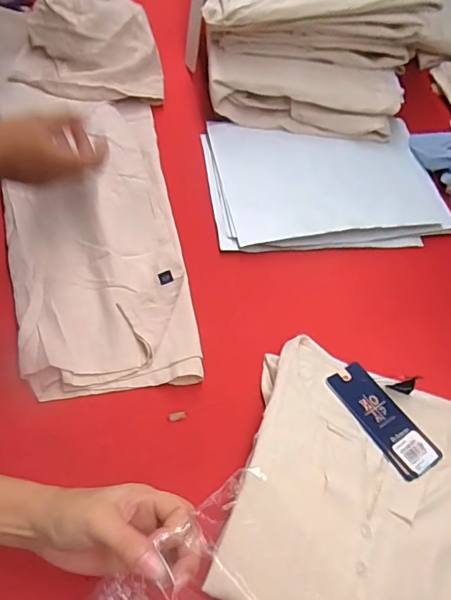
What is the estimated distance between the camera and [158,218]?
0.589m

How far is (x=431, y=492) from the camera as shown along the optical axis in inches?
16.64

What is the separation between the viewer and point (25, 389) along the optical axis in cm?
45.0

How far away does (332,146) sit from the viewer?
0.698 metres

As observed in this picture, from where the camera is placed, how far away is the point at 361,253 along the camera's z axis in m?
0.613

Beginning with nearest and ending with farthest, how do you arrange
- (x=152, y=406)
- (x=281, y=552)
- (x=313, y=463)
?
(x=281, y=552) → (x=313, y=463) → (x=152, y=406)

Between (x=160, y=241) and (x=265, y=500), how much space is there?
0.327m

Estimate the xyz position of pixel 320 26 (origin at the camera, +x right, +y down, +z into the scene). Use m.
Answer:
(0.114, -0.335, 0.679)

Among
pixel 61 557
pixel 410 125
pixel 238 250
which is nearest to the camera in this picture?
pixel 61 557

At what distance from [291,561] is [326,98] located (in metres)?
0.577

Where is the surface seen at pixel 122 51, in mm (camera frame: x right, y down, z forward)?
(-143, -327, 692)

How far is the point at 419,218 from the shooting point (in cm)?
66.3

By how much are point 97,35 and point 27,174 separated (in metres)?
0.284

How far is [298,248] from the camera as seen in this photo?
0.600m

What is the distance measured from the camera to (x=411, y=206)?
2.183 ft

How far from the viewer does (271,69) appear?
0.688 meters

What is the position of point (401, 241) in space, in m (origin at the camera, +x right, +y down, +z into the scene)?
(0.213, -0.064, 0.628)

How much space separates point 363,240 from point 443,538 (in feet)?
1.144

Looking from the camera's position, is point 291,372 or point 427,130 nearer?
point 291,372

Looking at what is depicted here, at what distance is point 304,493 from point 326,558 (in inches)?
2.11

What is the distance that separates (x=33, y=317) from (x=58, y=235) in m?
0.110

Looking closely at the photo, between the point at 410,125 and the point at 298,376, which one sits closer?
the point at 298,376

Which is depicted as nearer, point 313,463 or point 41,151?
point 313,463
